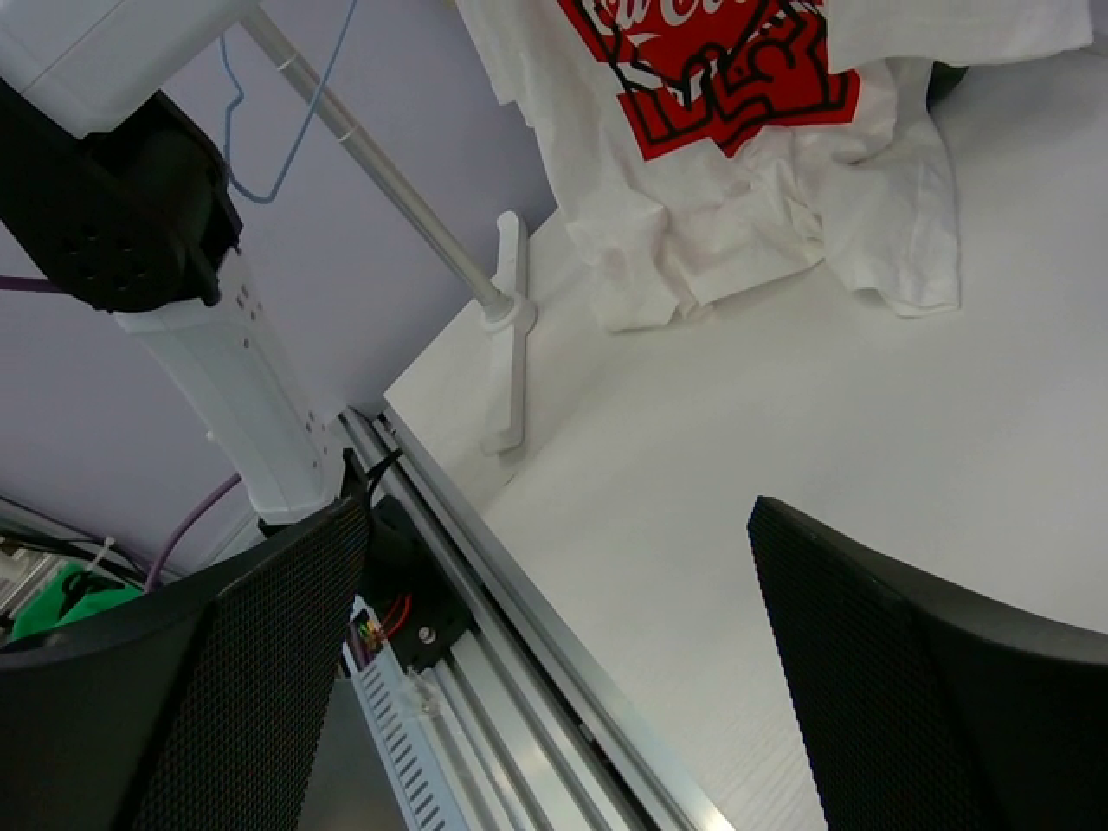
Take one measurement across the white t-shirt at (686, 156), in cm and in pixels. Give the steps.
Real span ≈ 35.1 cm
Endpoints: (546, 164), (941, 144)
Span in the image = √((941 − 546)² + (164 − 144)²) = 396 px
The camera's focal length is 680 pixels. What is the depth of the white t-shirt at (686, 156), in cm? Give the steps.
Depth = focal length × real span ÷ span in the image = 680 × 35.1 ÷ 396 = 60.3 cm
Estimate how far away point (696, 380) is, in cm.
54.3
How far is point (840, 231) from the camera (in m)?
0.490
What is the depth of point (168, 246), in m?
0.305
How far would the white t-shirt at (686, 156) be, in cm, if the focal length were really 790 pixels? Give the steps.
Depth = focal length × real span ÷ span in the image = 790 × 35.1 ÷ 396 = 70.0 cm
